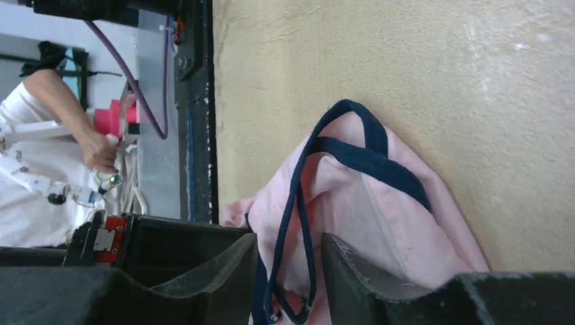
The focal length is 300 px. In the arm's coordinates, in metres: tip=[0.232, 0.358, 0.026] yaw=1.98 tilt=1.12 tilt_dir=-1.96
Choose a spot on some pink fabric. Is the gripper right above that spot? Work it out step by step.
Pink fabric: at (418, 244)
Spot straight below the gripper: (288, 238)
Gap right in the picture ≈ 0.063 m
Gap up in the picture ≈ 0.011 m, after correcting for the viewing angle (in raw pixels, the point is below the landing spot)
Picture right, in the arm's axes = (cos(yaw), sin(yaw)) = (cos(1.98), sin(1.98)) = (-0.398, 0.917)
Picture up, in the arm's axes = (-sin(yaw), cos(yaw)) = (-0.917, -0.398)
Move = gap right × picture right + gap up × picture up = 0.063 × (-0.398, 0.917) + 0.011 × (-0.917, -0.398) = (-0.035, 0.053) m
New position = tip + move = (0.232, 0.358) + (-0.035, 0.053) = (0.197, 0.411) m
Distance to move = √((-0.035)² + 0.053²) = 0.064 m
Lined up (within 0.02 m)? 0.064 ≥ 0.02, so no
